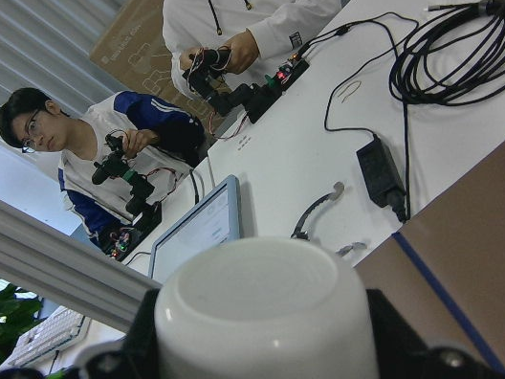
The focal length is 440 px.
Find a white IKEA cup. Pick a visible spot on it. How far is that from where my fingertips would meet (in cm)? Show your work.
Where the fingertips would meet: pixel (262, 309), depth: about 16.0 cm
White IKEA cup: pixel (256, 307), depth: about 10.9 cm
Forward = object depth - fingertip depth = 10.9 - 16.0 = -5.1 cm
Right of the fingertips: about -0.5 cm
Down from the fingertips: about -1.9 cm
Total distance = sqrt(forward^2 + right^2 + down^2) = sqrt((-5.1)^2 + (-0.5)^2 + (-1.9)^2) = 5.5 cm
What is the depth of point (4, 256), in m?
0.419
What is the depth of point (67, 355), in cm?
115.5
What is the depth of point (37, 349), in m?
1.260
